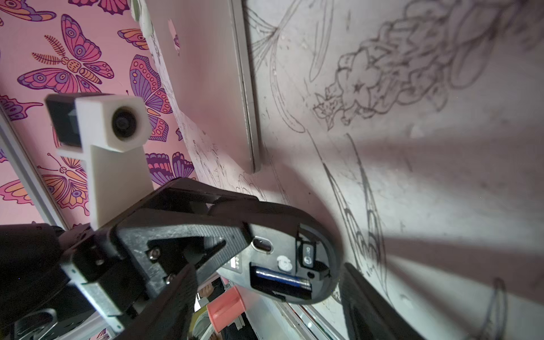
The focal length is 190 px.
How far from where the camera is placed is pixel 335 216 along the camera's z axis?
0.367ft

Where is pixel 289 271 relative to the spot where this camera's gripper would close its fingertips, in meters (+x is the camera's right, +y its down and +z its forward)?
(0.013, 0.010, 0.023)

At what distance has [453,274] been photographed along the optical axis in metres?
0.069

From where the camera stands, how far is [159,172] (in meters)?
0.663

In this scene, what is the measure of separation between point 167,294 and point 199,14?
0.574 ft

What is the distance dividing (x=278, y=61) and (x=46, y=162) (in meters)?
0.755

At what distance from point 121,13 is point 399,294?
874 mm

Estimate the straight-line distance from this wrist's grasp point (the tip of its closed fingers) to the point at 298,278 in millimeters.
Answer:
35

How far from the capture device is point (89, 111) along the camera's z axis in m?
0.115

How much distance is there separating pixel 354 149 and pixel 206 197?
11.4cm

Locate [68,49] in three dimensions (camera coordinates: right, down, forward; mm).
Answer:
(-563, -310, 540)

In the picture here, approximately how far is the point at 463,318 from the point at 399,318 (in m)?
0.031

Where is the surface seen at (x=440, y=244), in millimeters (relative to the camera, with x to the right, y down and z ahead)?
(63, 26, 69)

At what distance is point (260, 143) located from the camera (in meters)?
0.163

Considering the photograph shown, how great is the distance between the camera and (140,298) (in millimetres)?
132

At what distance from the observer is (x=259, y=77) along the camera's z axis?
0.130 metres

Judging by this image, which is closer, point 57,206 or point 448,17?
point 448,17

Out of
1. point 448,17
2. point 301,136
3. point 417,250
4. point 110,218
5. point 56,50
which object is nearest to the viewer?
point 448,17

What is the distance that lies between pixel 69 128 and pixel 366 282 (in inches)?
7.33

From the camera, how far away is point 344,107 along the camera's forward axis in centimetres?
8.3

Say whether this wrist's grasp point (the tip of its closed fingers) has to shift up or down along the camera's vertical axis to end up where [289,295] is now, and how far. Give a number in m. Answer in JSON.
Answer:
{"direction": "down", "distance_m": 0.027}

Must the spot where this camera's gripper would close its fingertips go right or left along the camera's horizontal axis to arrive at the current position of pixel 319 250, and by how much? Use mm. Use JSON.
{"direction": "right", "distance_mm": 30}

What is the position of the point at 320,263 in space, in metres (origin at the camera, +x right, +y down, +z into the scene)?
(0.031, 0.053, 0.113)

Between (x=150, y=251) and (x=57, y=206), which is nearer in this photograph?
(x=150, y=251)

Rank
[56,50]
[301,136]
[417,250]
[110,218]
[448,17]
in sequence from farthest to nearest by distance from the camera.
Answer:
1. [56,50]
2. [110,218]
3. [301,136]
4. [417,250]
5. [448,17]

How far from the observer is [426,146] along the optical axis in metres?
0.062

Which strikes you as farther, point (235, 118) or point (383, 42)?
point (235, 118)
